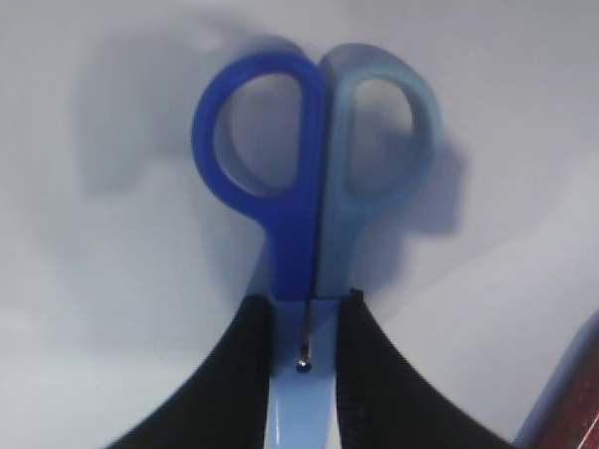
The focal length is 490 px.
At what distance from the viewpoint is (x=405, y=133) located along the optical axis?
107 millimetres

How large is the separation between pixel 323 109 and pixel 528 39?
0.048 metres

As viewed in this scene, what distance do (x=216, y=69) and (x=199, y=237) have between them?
0.125ft

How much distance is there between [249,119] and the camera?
0.330 feet

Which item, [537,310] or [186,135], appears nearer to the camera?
[186,135]

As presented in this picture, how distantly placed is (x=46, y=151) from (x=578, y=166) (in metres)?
0.121

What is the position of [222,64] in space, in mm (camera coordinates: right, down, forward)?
(-16, -33, 98)

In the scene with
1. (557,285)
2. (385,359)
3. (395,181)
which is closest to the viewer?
(385,359)

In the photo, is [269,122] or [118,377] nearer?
[269,122]

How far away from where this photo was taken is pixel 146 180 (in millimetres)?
106

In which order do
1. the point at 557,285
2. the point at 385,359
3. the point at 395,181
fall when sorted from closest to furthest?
the point at 385,359 → the point at 395,181 → the point at 557,285

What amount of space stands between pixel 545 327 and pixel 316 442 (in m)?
0.070

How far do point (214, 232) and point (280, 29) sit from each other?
0.155 ft

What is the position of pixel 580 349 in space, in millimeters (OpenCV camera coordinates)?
(80, 36, 143)

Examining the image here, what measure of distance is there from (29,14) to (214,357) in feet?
0.238

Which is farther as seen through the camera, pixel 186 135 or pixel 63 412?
pixel 63 412

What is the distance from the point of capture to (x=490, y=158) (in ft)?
0.376

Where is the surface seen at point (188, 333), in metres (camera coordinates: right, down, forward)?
(-0.028, 0.027, 0.123)

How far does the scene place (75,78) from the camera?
0.096 m

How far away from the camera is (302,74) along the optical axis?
0.094m

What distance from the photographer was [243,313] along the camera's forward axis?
10.9cm

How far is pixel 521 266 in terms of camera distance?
5.05 inches

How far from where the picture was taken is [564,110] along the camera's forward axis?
0.112 meters
